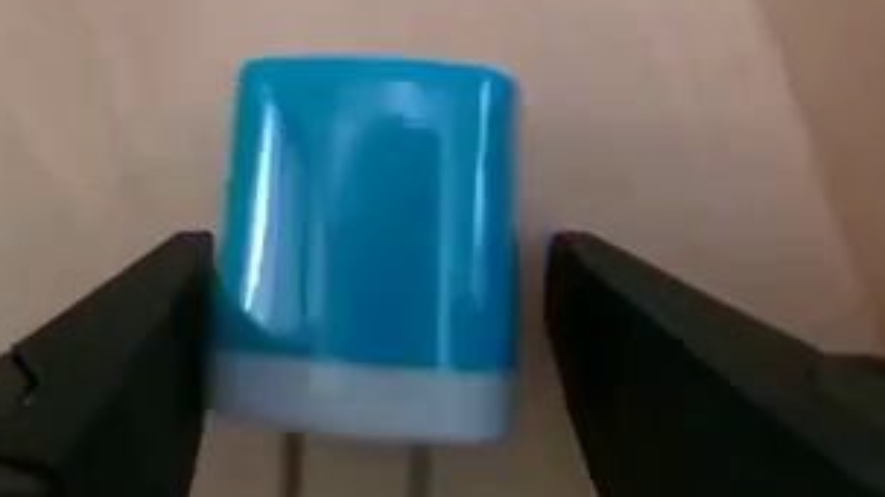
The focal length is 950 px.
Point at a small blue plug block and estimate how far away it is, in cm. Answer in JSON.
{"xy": [369, 217], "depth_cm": 9.0}
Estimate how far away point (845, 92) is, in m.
0.111
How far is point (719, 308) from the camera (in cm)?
8.3
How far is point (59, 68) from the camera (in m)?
0.118
